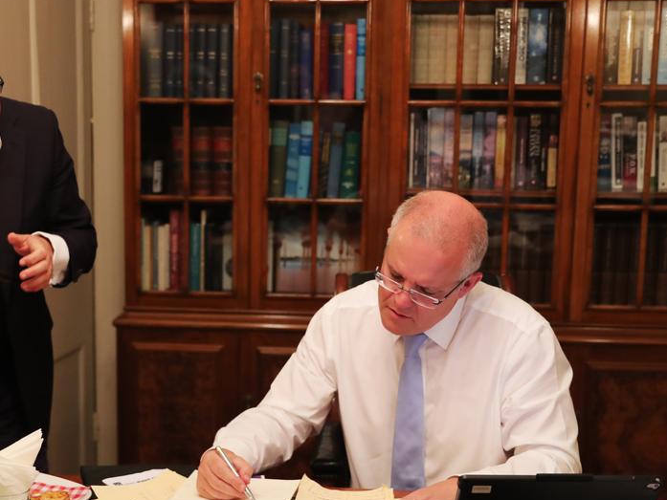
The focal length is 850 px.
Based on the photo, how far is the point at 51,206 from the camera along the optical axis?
194cm

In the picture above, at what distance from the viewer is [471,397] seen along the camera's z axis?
180 centimetres

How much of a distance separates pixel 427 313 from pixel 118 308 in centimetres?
191

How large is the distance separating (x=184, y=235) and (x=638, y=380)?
1589 mm

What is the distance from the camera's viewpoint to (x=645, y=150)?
115 inches

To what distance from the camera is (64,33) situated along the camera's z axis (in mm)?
2900

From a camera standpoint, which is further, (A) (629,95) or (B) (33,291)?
(A) (629,95)

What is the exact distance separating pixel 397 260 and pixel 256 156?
133 centimetres

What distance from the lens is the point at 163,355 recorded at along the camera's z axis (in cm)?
288

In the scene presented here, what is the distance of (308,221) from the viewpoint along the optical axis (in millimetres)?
2978

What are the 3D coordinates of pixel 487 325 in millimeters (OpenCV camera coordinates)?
(317, 157, 1815)

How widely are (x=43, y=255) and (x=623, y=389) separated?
199 cm

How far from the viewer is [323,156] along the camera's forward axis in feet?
9.64

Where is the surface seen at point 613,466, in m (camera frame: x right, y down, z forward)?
(0.91, 0.71, 2.93)

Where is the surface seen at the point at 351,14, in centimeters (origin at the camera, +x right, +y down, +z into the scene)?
(6, -79, 286)

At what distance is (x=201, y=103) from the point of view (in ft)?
9.45

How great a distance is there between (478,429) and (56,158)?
3.67 feet

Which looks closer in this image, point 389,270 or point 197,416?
point 389,270

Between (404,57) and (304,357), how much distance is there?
1.30 meters

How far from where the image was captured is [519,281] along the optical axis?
9.76 feet
